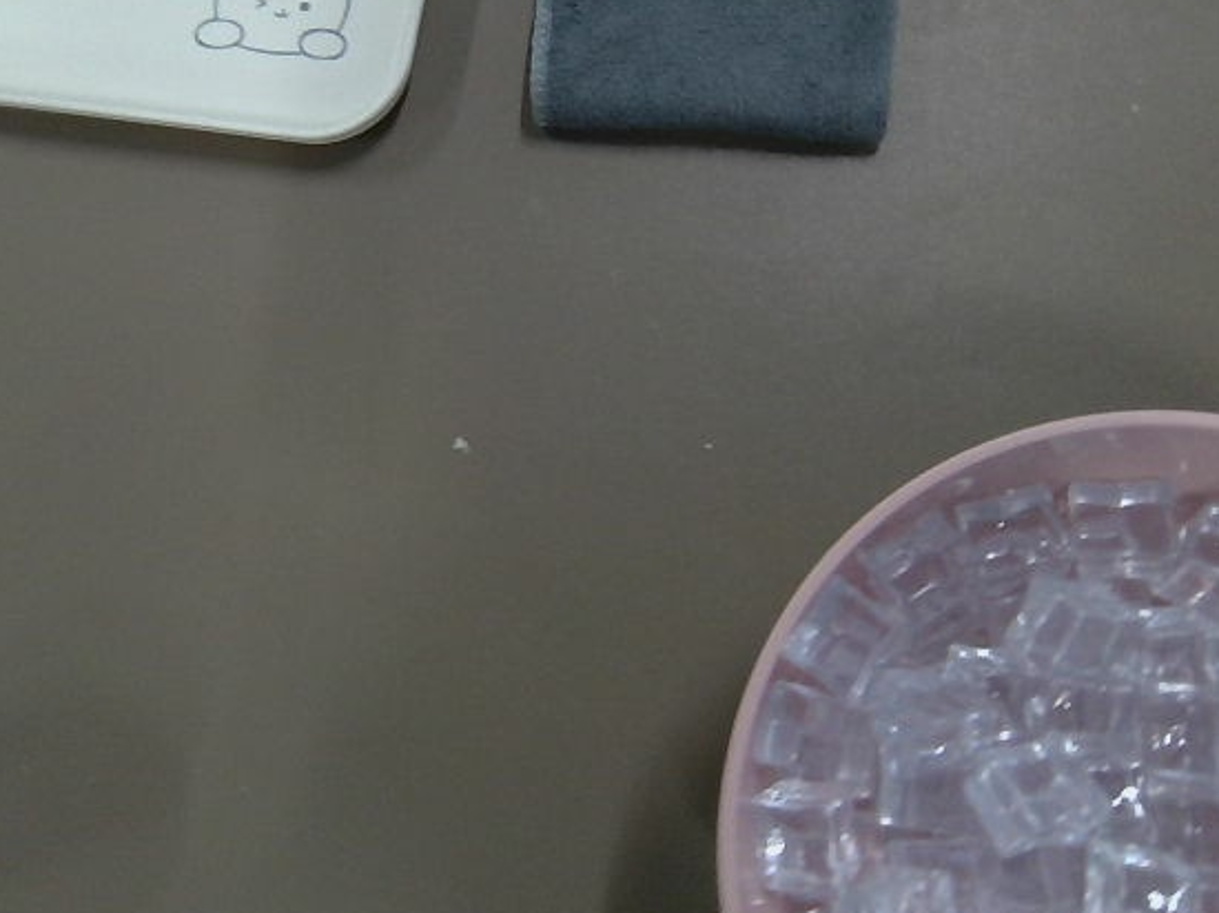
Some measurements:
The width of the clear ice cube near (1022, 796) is 0.032 meters.
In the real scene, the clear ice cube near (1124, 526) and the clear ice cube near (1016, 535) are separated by 0.027 meters, point to point.
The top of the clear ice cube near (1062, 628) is 0.052 meters above the table.
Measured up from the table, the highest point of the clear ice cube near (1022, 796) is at 0.050 meters.
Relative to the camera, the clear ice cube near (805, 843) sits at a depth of 0.267 meters.
